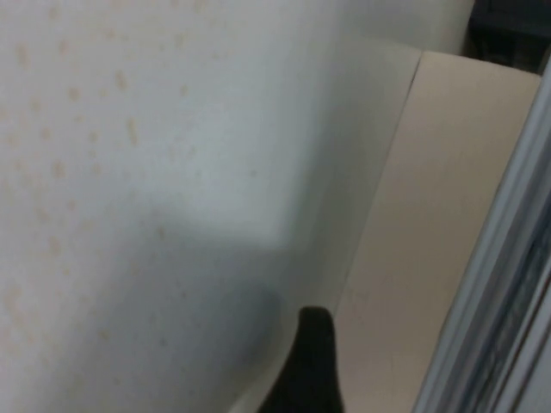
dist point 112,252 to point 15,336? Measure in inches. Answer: 0.6 in.
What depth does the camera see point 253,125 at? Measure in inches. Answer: 3.4 in.
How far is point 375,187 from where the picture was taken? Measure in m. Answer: 0.179 m.
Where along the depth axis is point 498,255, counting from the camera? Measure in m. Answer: 0.131 m.
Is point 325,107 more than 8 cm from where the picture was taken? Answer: Yes.
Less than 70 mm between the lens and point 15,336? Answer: Yes.
